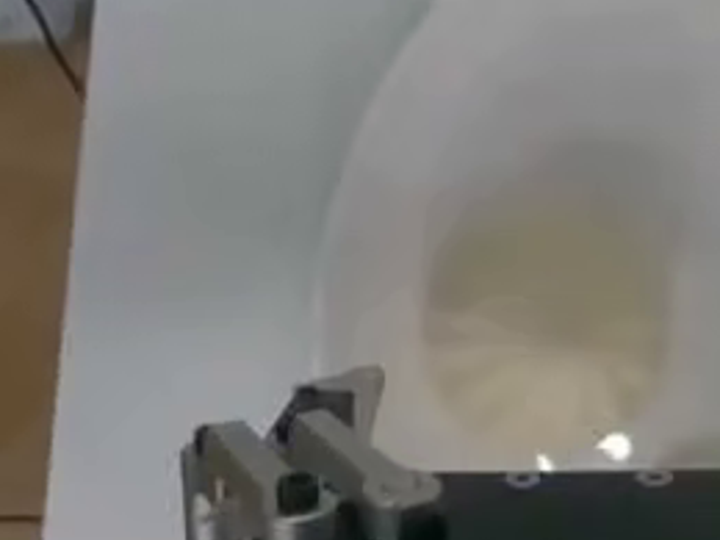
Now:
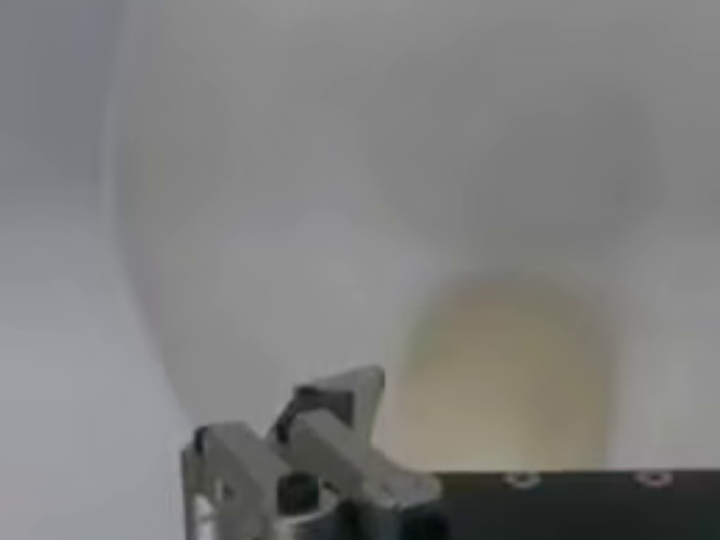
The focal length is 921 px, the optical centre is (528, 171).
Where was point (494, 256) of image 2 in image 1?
[713, 426]
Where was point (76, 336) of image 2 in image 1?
hidden
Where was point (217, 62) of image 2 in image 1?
[424, 234]
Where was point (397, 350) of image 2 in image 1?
hidden
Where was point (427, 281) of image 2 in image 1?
[643, 455]
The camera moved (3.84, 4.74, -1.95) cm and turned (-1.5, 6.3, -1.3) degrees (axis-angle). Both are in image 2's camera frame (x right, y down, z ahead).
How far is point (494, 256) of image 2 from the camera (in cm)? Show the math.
Same point in image 1: (713, 426)
Lens distortion: small
Without the rotation = (713, 426) rotated by (1.5, -6.3, 1.3) degrees = (603, 399)
Parallax in y = 399 - 256 = 143 px
Pixels from centre = 399 - 171 = 228 px
Depth = (focal length × move down - pixels from centre × move ahead) / parallax = (921 × 4.74 - 228 × (-1.95)) / 143 = (4365.54 - (-444.6)) / 143 = 4810.14 / 143 = 33.6 cm
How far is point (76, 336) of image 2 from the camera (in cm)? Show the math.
Same point in image 1: hidden, so can't triangulate
Estimated depth ≈ 30.9 cm
